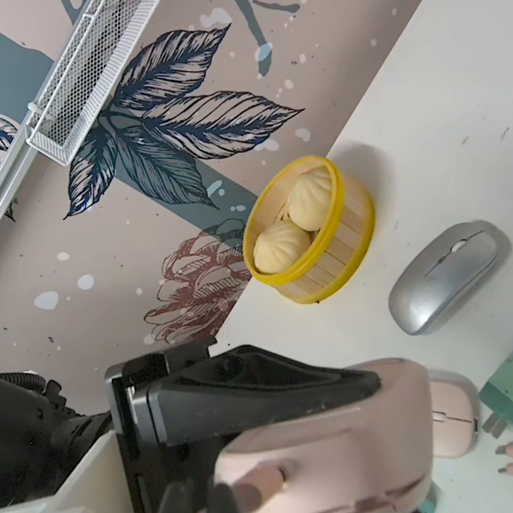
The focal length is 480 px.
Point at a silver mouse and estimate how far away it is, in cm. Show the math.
Pixel: (459, 256)
Endpoints: (421, 251), (463, 295)
Span in pixels = √((463 − 421)² + (295 − 251)²) = 61 px
Real span ≈ 5.2 cm
Distance from the camera = focal length × real span / span in pixels = 480 × 5.2 / 61 = 40.9 cm
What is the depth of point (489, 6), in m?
0.548
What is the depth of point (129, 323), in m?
0.759
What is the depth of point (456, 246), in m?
0.430
